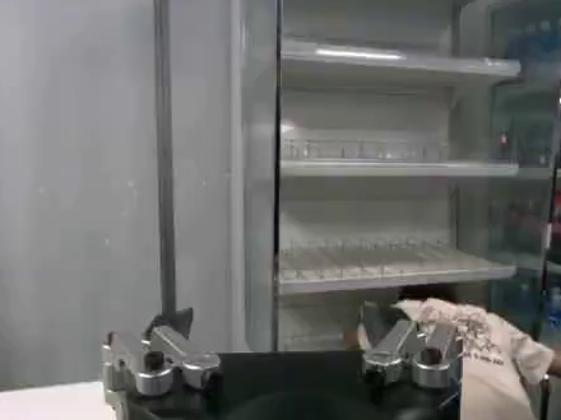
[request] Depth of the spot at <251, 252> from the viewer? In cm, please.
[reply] 150
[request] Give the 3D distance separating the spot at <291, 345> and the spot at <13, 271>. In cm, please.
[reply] 117
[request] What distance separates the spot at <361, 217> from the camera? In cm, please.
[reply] 177
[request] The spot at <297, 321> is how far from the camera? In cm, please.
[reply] 168
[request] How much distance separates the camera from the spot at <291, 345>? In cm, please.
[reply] 168
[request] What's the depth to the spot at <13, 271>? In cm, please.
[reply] 167
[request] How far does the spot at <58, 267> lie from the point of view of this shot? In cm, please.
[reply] 172
